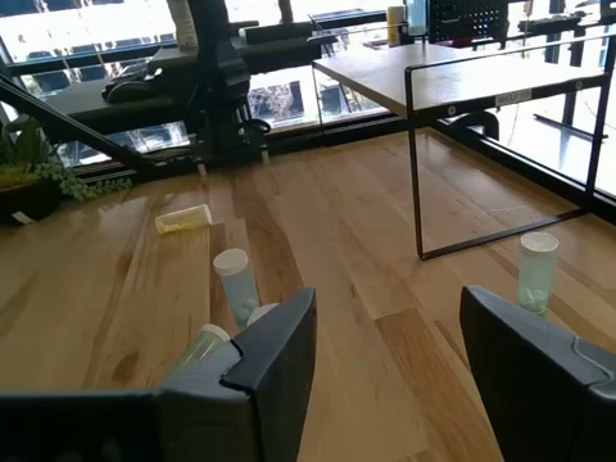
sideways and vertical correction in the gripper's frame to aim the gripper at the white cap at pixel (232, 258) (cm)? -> 11.1 to the left, 8.2 down
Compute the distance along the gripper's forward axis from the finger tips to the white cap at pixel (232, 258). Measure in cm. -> 20.9
